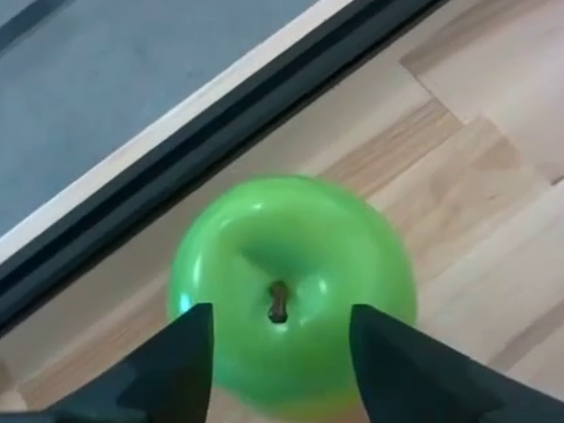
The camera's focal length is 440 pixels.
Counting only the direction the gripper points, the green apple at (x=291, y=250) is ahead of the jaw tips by 2.0 cm.
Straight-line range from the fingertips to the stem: 0.9 cm.
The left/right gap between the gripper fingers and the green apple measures 0.3 cm right.
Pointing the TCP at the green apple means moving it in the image up.
